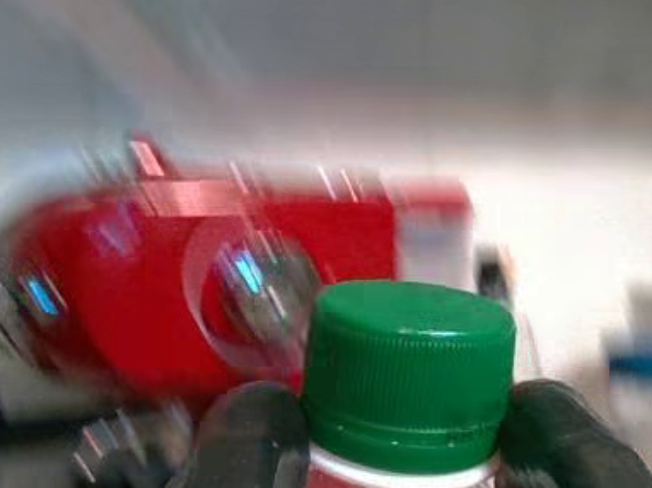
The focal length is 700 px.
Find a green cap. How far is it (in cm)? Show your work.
Position in the image: (408, 372)
Endpoints: (308, 367), (508, 389)
Span in the image = √((508 - 308)² + (389 - 367)²) = 201 px
Real span ≈ 2.6 cm
Distance from the camera = focal length · real span / span in the image = 700 · 2.6 / 201 = 9.1 cm
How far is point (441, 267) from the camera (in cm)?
39.2
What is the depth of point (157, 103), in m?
0.520
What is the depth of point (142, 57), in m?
0.512
